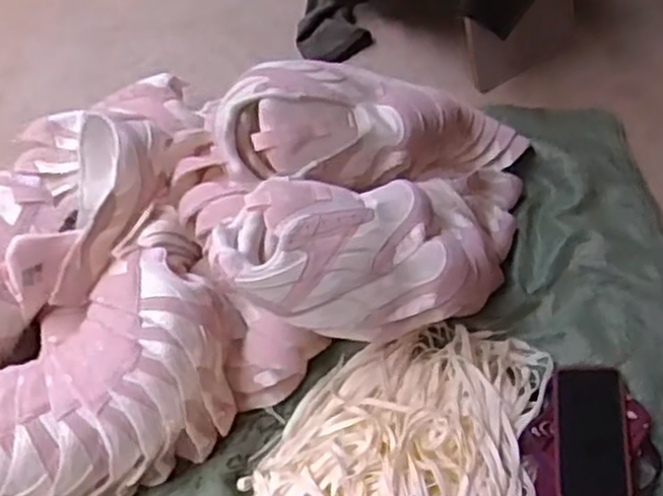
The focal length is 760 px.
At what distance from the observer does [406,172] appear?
91.2 centimetres

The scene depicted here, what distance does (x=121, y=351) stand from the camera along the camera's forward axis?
0.818 meters

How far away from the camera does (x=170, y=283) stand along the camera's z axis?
32.51 inches

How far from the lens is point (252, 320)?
89.1cm

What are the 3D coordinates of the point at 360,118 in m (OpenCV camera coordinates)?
(0.038, -0.135, 0.846)

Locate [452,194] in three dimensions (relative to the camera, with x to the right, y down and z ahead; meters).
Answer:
(0.145, -0.062, 0.901)

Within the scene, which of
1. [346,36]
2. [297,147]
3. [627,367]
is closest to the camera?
[297,147]

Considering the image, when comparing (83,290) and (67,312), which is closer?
(83,290)

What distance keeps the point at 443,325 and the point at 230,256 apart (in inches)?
12.04

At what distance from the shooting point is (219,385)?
2.827 ft

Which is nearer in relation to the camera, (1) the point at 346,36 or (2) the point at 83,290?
(2) the point at 83,290

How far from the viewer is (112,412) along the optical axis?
0.803 m

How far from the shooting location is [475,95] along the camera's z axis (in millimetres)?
1139

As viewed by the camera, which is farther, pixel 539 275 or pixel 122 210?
pixel 539 275

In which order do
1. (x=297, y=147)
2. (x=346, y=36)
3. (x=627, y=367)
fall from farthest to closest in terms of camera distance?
1. (x=346, y=36)
2. (x=627, y=367)
3. (x=297, y=147)

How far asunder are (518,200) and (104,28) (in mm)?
719

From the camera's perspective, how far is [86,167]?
37.58 inches

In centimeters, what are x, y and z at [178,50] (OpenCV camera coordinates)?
(-21.9, -29.5, 129.9)

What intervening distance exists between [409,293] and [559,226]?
0.314 metres

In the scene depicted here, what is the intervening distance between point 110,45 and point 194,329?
0.664 m

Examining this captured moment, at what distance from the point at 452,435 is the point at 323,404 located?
0.166 meters

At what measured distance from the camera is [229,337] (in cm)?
88.0

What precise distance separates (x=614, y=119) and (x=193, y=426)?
0.715 m
